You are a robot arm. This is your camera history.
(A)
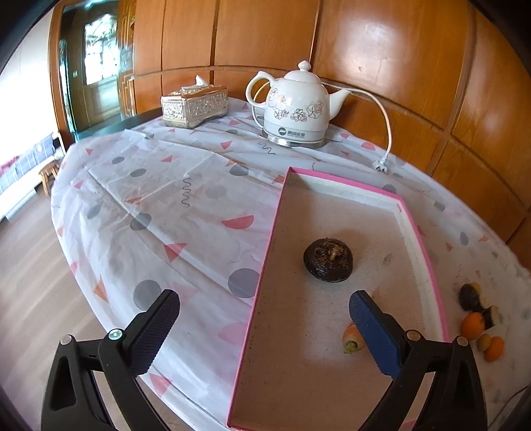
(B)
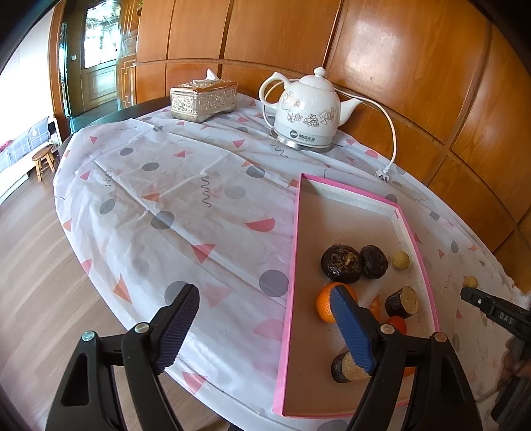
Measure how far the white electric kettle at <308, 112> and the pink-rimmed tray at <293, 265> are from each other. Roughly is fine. About 330mm, straight-line.
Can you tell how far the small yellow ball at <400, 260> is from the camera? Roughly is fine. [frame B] Looks like 226mm.
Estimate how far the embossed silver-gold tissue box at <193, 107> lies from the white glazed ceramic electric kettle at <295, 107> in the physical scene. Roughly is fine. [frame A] Roughly 262mm.
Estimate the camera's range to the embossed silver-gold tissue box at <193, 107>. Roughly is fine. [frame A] Looks like 426mm.
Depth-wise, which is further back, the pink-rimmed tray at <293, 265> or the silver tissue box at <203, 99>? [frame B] The silver tissue box, it's more distant.
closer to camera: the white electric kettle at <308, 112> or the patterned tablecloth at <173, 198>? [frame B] The patterned tablecloth is closer to the camera.
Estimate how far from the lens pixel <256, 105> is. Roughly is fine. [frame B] Estimated at 560mm.
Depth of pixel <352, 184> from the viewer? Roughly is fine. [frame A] Pixel <352, 184> sits about 274mm away.
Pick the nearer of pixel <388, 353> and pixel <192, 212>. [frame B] Pixel <388, 353>, it seems.
